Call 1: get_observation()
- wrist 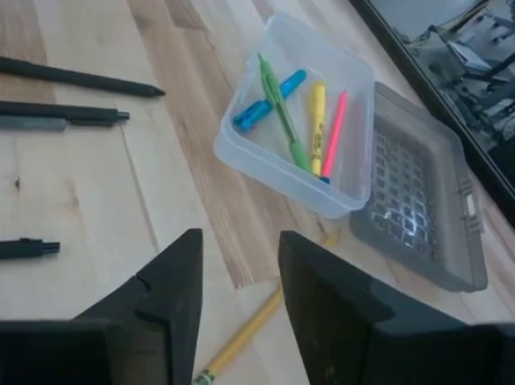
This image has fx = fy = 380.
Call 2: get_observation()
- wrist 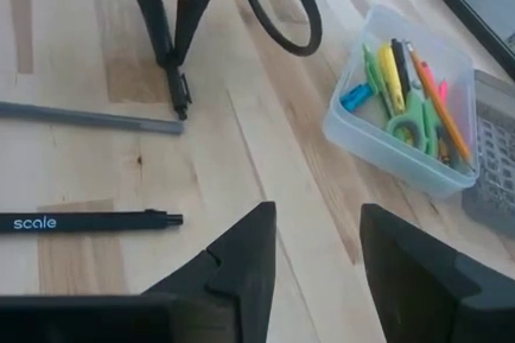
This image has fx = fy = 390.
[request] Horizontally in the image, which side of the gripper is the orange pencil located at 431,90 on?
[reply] Right.
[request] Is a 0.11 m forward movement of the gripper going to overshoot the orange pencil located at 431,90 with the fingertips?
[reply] No.
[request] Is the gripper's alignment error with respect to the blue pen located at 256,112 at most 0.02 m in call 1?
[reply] No.
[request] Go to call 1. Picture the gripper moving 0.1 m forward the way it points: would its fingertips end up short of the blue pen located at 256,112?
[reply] Yes.
